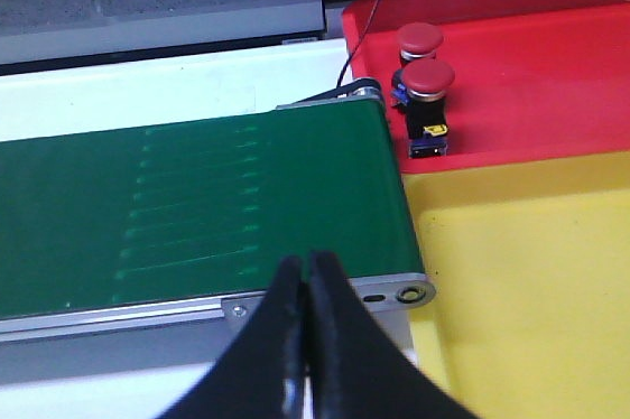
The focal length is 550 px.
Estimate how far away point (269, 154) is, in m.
0.370
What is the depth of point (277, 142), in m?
0.377
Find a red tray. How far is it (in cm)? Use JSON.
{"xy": [557, 54], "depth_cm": 52.8}
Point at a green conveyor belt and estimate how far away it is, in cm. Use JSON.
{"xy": [121, 216], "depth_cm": 34.2}
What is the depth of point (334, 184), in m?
0.345
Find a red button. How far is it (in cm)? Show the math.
Position in the image: (427, 76)
Edge pixels: (401, 76), (454, 76)
Size in pixels = 454 - 401 = 53 px
Real size ≈ 3.7 cm
Distance from the camera = focal length * real size / size in pixels = 550 * 3.7 / 53 = 38.4 cm
